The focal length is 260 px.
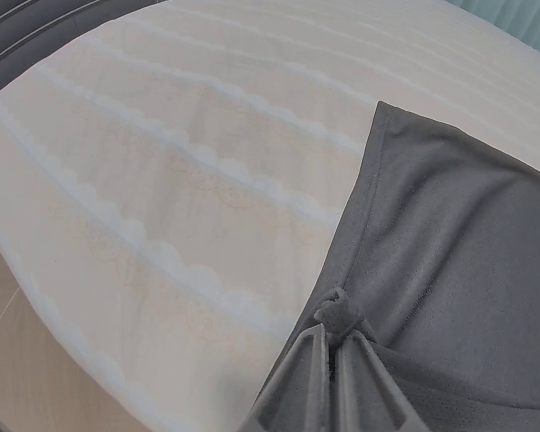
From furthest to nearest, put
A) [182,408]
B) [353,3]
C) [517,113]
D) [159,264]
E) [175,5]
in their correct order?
1. [353,3]
2. [175,5]
3. [517,113]
4. [159,264]
5. [182,408]

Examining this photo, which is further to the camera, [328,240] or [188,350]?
[328,240]

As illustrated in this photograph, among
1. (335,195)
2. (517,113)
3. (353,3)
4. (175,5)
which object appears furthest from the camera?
(353,3)

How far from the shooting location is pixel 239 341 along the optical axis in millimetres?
136

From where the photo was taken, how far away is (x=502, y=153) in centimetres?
19.9

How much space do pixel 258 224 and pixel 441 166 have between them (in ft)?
0.546

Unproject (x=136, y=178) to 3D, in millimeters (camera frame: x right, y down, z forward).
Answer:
(-100, -26, 186)

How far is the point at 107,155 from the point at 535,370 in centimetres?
35.5

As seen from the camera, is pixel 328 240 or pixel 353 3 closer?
pixel 328 240

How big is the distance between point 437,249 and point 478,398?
3.99 inches

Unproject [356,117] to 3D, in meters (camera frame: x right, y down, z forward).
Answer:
(0.081, -0.096, 0.229)

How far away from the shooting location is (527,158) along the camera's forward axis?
21.1 centimetres

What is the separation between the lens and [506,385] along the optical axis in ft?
0.321

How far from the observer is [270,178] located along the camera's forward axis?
18.9 cm

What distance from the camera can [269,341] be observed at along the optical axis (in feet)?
0.444

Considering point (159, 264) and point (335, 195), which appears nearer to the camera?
point (159, 264)

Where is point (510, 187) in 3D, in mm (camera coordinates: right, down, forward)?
(231, -25, 180)

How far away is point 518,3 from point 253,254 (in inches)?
68.80

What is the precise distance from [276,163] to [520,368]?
0.749 feet

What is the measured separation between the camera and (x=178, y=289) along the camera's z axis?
150mm

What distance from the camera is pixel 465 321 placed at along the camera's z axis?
127 millimetres

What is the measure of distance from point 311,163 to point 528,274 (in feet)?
0.664

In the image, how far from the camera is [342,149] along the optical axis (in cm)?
20.6
